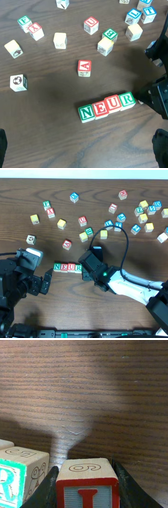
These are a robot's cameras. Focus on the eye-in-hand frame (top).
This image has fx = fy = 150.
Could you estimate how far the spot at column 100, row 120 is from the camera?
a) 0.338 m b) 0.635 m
a) 0.338 m
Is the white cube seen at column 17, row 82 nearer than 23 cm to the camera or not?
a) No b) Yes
a) No
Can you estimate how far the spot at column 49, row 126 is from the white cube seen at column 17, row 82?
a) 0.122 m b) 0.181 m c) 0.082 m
a) 0.122 m
